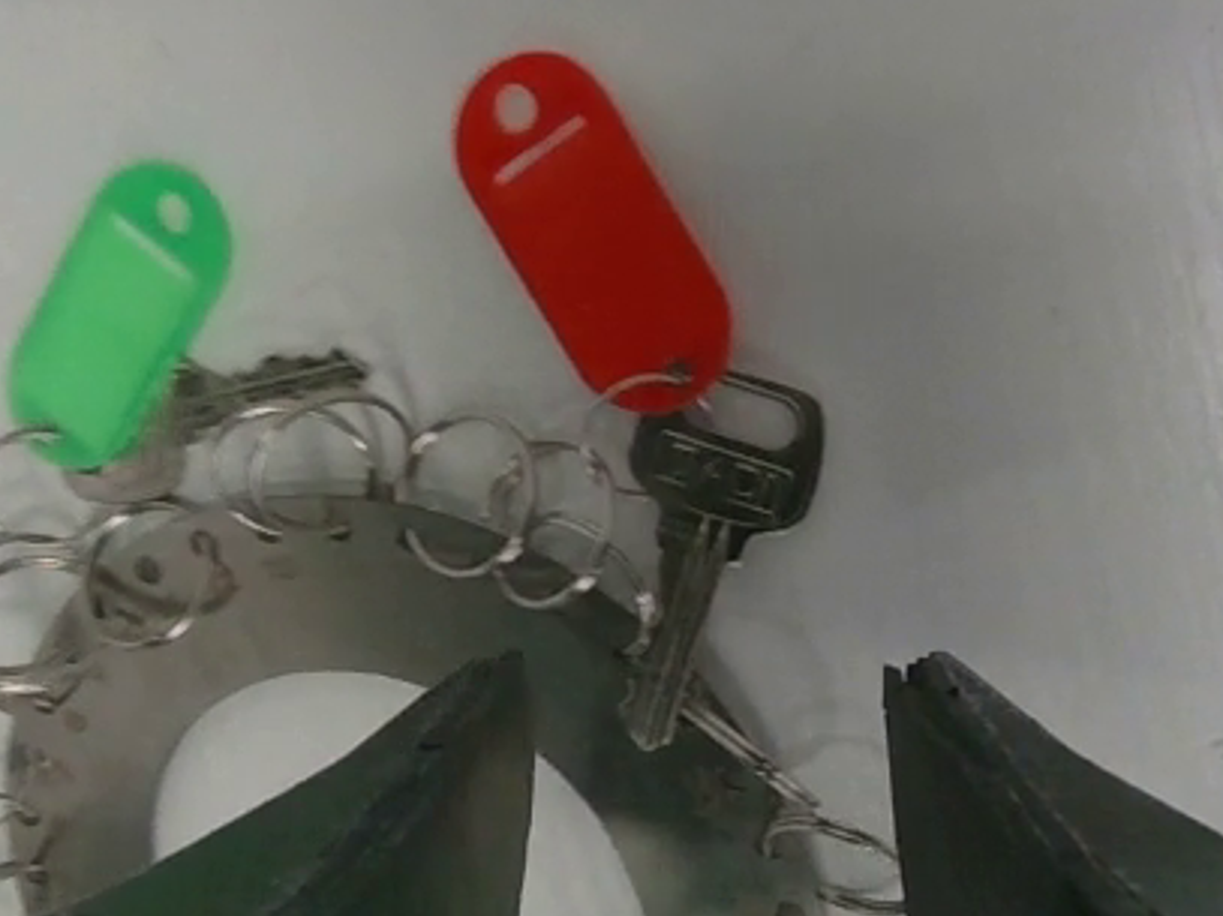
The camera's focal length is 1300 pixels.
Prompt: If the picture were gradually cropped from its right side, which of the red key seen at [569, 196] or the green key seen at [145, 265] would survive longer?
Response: The green key.

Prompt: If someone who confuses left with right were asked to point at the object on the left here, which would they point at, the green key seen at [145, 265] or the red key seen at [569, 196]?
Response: The red key.

